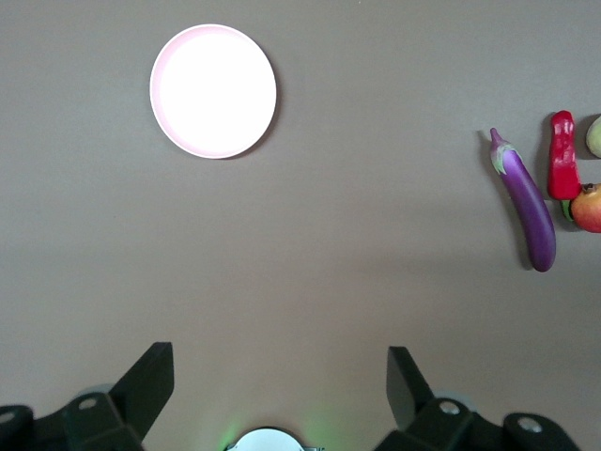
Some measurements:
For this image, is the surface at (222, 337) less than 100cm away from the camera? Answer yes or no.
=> yes
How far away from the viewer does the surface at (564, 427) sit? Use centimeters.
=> approximately 65.9cm
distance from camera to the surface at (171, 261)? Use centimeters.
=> approximately 64.3cm
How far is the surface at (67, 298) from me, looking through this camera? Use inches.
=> approximately 26.2in
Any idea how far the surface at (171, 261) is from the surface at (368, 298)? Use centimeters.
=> approximately 35.3cm
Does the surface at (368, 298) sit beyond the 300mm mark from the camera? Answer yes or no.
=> yes
